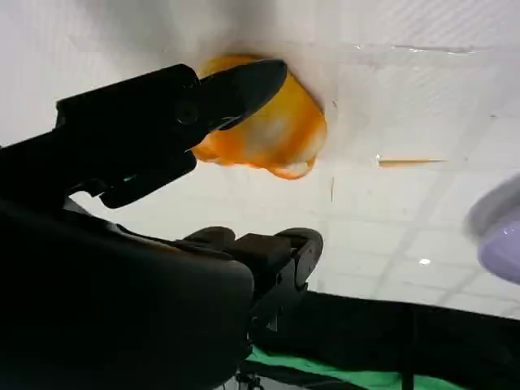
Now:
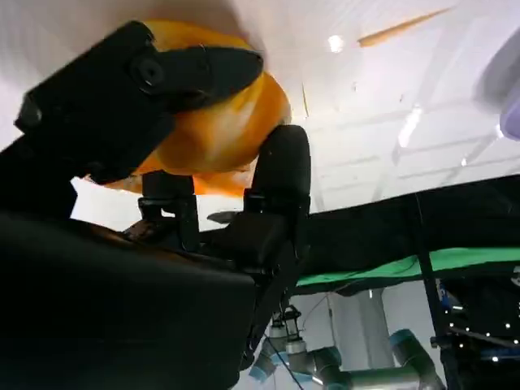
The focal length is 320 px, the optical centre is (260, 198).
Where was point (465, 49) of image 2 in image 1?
[455, 191]
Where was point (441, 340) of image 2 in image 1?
out of view
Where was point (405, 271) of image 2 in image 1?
[384, 387]
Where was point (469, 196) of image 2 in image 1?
[467, 331]
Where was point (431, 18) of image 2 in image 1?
[431, 163]
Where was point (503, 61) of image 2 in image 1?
[485, 209]
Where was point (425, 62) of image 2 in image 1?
[425, 190]
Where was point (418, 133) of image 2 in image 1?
[417, 245]
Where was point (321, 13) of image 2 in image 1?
[357, 137]
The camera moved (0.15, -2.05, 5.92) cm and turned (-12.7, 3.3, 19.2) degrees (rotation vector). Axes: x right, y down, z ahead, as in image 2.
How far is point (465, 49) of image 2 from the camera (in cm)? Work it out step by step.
In image 1: (455, 191)
Lens distortion: small
Without the rotation = (455, 191) rotated by (12.7, -3.3, -19.2) degrees = (415, 58)
Parallax in x = 415 - 465 = -50 px
Pixels from centre = 415 - 260 = 155 px
Depth = (focal length * move right - pixels from centre * move ahead) / parallax = (320 * 0.15 - 155 * 5.92) / (-50) = (48 - 917.6) / (-50) = -869.6 / (-50) = 17.4 cm
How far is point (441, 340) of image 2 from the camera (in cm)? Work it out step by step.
In image 1: out of view, so can't triangulate
Estimated depth ~ 64.1 cm
